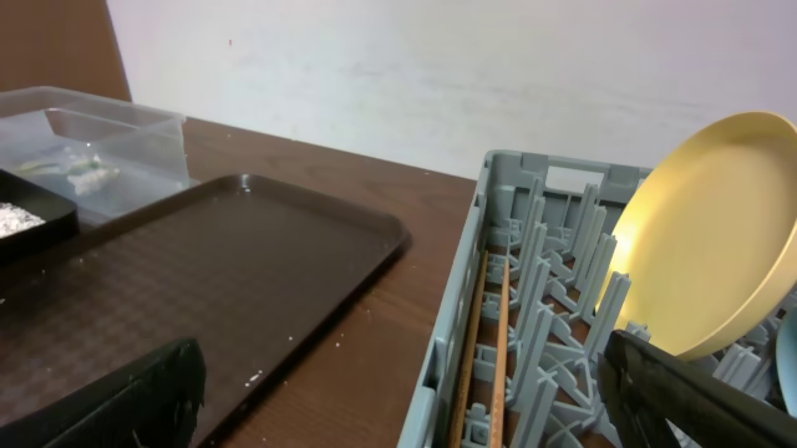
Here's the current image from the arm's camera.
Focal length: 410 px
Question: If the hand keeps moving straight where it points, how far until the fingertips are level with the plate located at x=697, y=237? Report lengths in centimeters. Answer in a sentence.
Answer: For the fingertips to be even with the plate located at x=697, y=237, the arm must advance 18.3 centimeters.

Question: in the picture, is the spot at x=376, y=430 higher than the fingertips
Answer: No.

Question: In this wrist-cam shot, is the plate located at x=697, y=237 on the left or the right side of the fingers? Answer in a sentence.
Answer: The plate located at x=697, y=237 is positioned to the gripper's right.

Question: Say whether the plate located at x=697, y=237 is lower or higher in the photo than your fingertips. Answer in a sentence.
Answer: The plate located at x=697, y=237 is higher in the photo.

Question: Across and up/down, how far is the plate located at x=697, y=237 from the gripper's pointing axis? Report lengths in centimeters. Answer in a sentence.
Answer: The alignment correction needed for the plate located at x=697, y=237 in the gripper's own frame is 21.3 centimeters to the right and 5.6 centimeters down.

